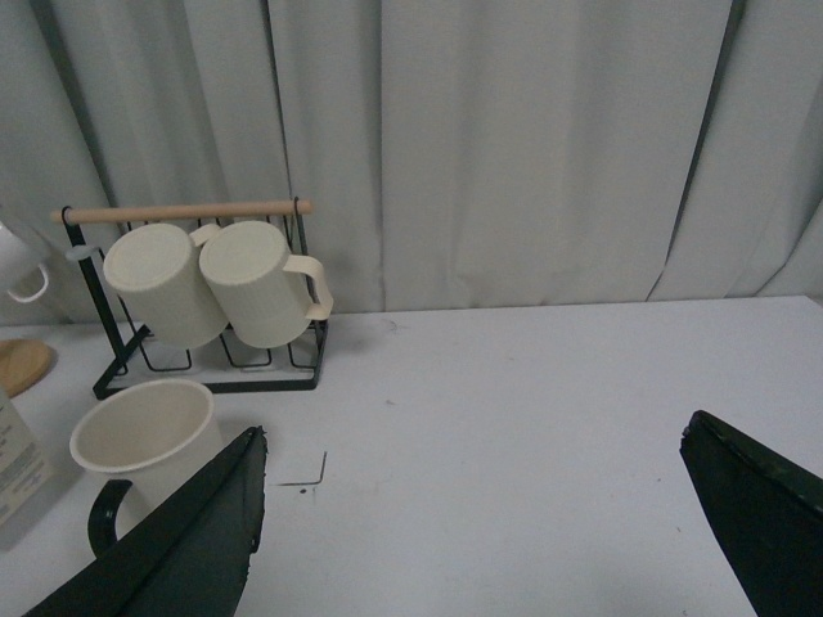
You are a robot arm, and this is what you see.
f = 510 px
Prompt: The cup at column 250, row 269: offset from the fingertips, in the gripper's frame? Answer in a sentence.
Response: Move 14.2 cm left, 10.8 cm down and 30.6 cm forward.

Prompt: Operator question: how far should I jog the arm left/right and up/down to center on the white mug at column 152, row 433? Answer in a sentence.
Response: You'd go 21.5 cm left and 21.4 cm down.

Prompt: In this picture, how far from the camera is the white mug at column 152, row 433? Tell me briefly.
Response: Roughly 40.4 cm from the viewpoint.

